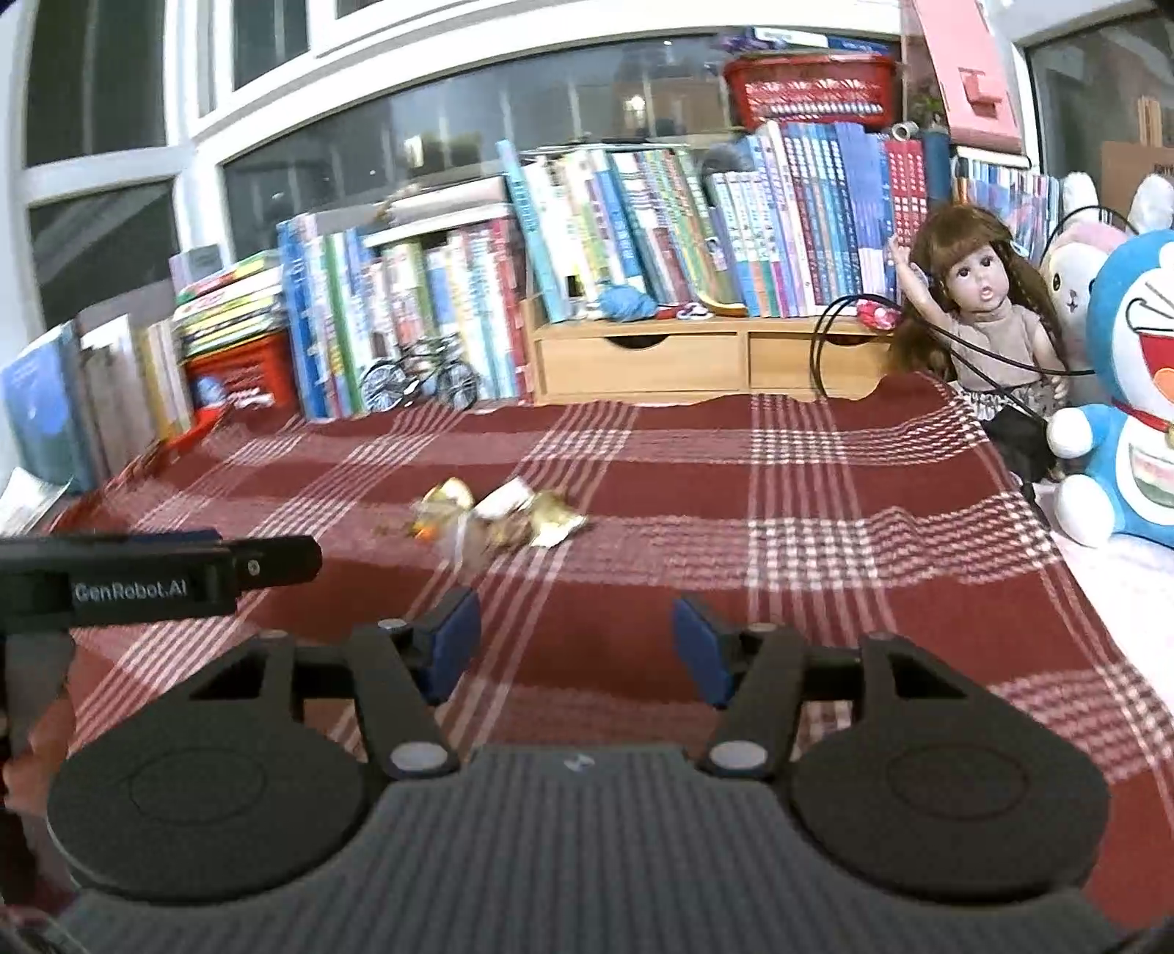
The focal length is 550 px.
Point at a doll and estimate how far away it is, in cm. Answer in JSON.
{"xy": [984, 293], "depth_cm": 38.1}
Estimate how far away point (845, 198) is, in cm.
51.5
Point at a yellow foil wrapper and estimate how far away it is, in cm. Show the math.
Position in the image: (552, 521)
Edge pixels: (533, 545), (564, 503)
Size in the image = sqrt((564 - 533)^2 + (545 - 503)^2) = 52 px
Real size: about 3.7 cm
Distance from the camera = focal length * real size / size in the image = 550 * 3.7 / 52 = 39.1 cm
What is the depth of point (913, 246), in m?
0.442
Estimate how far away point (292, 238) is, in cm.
62.0
